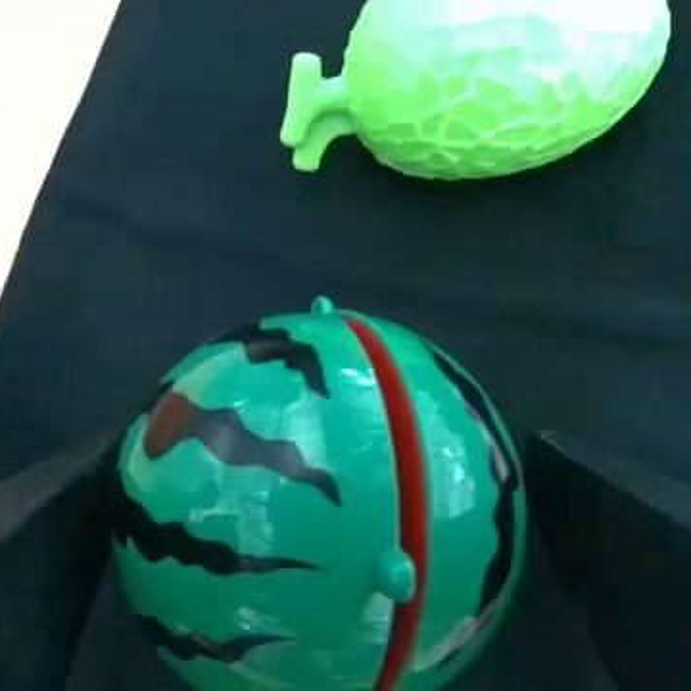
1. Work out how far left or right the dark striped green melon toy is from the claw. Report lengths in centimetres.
Left 0.6 cm
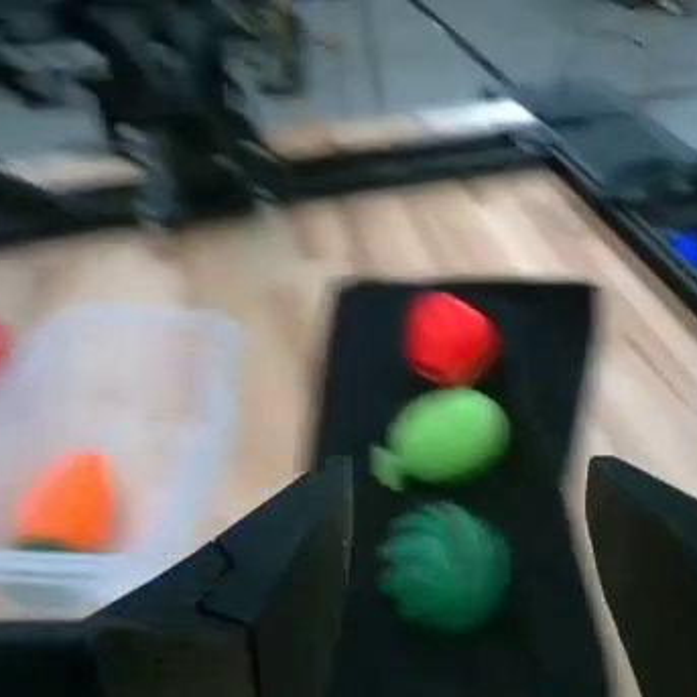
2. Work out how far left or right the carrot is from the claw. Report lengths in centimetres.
Left 19.8 cm
